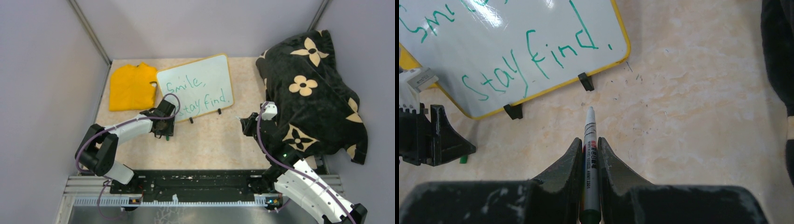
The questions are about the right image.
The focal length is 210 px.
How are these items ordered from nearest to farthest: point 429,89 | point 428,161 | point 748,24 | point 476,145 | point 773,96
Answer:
point 773,96 → point 748,24 → point 428,161 → point 476,145 → point 429,89

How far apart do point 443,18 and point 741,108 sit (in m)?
0.452

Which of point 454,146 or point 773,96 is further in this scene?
point 454,146

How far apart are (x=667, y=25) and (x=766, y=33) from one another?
0.141 m

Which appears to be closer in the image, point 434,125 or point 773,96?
point 773,96

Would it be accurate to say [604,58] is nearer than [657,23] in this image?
Yes

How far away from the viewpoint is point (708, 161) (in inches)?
10.58

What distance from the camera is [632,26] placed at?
1.244 ft

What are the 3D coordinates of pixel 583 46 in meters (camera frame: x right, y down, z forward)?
(-0.019, -0.101, 0.318)

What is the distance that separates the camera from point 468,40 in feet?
1.066

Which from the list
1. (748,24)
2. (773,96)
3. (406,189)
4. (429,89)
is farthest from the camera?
(429,89)

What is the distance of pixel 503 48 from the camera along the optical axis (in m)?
0.328

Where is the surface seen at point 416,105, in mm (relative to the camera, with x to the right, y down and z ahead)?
(-278, -10, 314)

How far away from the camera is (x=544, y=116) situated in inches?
15.13

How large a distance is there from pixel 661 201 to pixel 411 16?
0.433 metres

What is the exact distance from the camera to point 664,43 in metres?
0.346

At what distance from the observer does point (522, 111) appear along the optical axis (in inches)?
15.97

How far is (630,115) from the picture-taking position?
0.327 metres

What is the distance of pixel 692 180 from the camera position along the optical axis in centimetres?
26.8

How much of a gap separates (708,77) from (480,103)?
39.9 centimetres

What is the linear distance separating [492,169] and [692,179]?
34.7 cm

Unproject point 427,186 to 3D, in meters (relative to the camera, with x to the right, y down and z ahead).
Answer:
(-0.028, 0.013, 0.034)

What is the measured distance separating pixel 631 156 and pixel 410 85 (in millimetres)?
348
